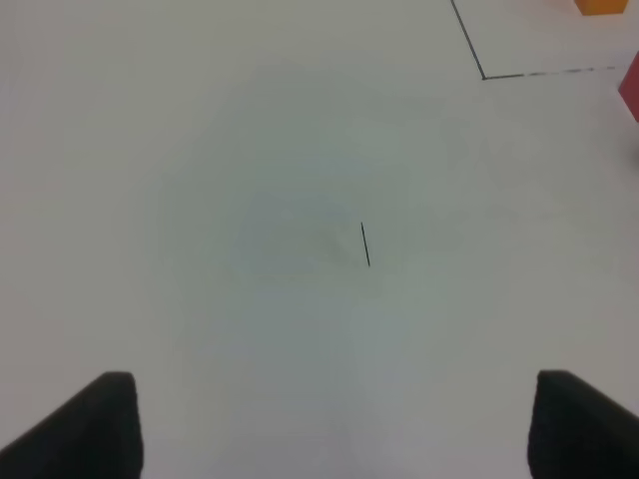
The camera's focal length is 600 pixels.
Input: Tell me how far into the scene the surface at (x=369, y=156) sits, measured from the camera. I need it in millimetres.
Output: Close to 473 mm.
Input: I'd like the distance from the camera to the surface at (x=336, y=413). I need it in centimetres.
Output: I'd estimate 35.2 cm.
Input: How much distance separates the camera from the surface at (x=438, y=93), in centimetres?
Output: 51.3 cm, roughly.
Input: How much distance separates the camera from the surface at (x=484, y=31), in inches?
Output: Around 22.1 in.
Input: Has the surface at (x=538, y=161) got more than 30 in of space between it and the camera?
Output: no
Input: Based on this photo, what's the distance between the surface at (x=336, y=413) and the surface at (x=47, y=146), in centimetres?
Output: About 31.6 cm, straight-line.
